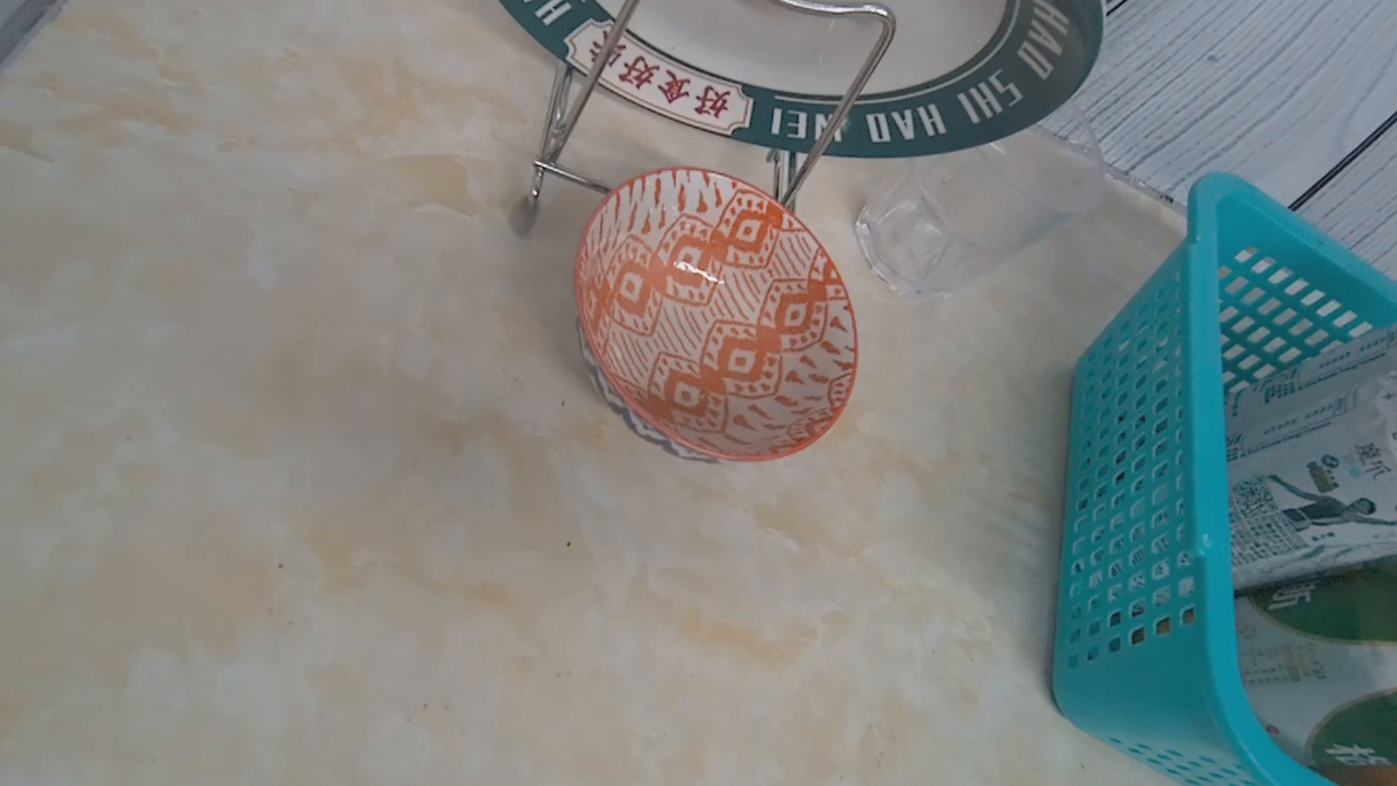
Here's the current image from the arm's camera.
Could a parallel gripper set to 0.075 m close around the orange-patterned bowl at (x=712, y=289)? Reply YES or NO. NO
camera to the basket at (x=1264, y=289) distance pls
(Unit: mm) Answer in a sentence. The basket at (x=1264, y=289) sits 390 mm from the camera.
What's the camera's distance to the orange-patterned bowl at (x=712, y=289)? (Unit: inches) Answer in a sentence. The estimated depth of the orange-patterned bowl at (x=712, y=289) from the camera is 13.2 in.
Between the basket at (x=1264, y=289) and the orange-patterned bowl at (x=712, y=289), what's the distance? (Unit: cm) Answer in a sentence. distance from the basket at (x=1264, y=289) to the orange-patterned bowl at (x=712, y=289) is roughly 28.8 cm
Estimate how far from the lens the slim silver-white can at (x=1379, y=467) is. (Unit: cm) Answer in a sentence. The z-distance from the camera to the slim silver-white can at (x=1379, y=467) is 28.6 cm.
